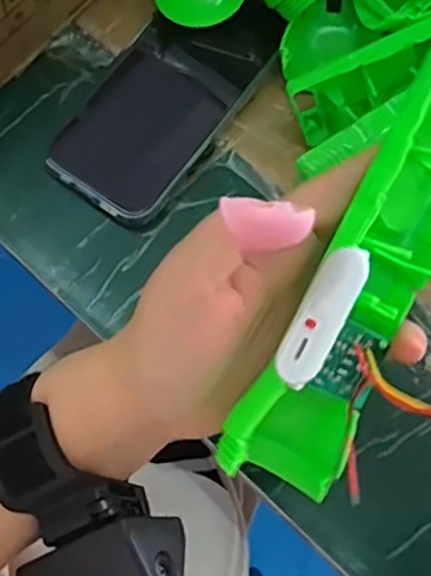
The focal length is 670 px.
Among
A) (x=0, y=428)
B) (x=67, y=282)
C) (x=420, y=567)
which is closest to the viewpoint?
(x=0, y=428)

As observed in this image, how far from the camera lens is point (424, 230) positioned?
0.26m

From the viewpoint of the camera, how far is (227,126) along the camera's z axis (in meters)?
0.36

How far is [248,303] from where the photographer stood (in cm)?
23.9

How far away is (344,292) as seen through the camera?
227 mm

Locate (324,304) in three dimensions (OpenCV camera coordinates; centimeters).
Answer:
(3.5, 0.5, 23.0)

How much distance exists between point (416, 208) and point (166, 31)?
200mm

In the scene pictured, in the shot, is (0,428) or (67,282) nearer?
(0,428)

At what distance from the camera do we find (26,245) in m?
0.35

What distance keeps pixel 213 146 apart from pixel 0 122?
123 mm

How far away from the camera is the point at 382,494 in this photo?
32.2 centimetres

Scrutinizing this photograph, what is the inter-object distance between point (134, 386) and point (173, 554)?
2.80 inches

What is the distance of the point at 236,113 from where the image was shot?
1.197ft

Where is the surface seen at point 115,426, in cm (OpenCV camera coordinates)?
(-3.8, 5.1, 24.9)

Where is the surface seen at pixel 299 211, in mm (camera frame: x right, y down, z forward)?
(26, -25, 220)

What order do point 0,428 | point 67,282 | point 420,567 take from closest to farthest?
point 0,428, point 420,567, point 67,282

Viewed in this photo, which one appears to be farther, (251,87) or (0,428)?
(251,87)

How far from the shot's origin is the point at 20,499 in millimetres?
257

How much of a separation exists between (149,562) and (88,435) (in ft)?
0.17

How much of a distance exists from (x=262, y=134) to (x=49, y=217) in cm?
12.6

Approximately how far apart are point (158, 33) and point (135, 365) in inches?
9.00

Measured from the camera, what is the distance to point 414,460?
1.066 feet
